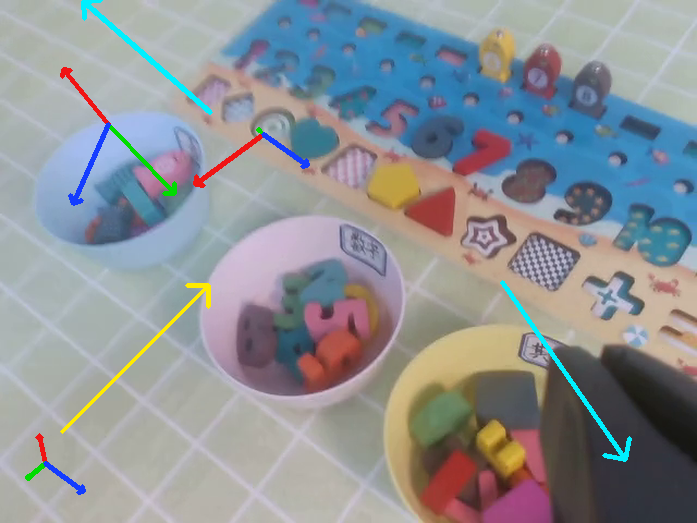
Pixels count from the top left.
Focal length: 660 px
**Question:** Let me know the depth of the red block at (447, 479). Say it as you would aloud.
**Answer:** thirty-four centimetres

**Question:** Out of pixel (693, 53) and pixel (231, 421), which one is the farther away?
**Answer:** pixel (693, 53)

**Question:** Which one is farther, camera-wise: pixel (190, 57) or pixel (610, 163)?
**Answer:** pixel (190, 57)

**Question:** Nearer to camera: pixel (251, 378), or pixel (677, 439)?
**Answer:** pixel (677, 439)

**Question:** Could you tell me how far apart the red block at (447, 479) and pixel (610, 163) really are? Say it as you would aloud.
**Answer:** twenty-five centimetres

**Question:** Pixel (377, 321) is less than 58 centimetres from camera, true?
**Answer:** yes

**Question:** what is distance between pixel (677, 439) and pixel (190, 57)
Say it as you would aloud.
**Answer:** fifty-eight centimetres

